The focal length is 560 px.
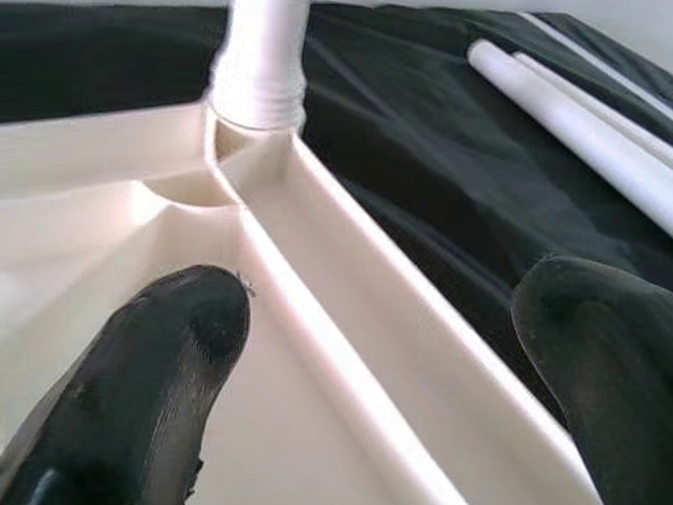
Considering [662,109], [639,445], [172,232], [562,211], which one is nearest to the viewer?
[639,445]

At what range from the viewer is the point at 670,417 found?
2.41 inches

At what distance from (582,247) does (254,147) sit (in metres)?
0.206

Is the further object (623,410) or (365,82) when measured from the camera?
(365,82)

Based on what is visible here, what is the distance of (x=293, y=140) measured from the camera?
0.902ft

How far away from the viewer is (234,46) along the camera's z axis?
0.254 meters

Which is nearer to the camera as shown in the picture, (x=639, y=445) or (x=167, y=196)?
(x=639, y=445)

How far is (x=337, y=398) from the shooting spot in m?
0.197

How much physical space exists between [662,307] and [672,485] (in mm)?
22

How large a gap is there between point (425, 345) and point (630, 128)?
31.2 cm

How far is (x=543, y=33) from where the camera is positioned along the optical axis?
688 millimetres

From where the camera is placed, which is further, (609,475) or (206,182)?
(206,182)

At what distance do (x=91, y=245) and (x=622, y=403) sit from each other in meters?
0.204

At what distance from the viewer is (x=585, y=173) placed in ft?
1.316

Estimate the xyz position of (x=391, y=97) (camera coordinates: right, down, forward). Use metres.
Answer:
(0.043, -0.123, 0.436)

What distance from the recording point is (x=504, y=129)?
0.433 m

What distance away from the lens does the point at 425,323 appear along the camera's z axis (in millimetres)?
223

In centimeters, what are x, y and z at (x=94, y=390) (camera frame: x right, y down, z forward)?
(-2.7, 1.6, 6.1)

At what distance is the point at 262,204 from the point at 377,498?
0.469 ft

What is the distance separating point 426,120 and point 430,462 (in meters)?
0.293

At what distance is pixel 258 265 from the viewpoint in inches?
9.14

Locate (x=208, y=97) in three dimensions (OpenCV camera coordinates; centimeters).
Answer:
(-6.4, -7.7, 27.4)

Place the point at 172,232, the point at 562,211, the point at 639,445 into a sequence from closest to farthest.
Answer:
the point at 639,445 → the point at 172,232 → the point at 562,211
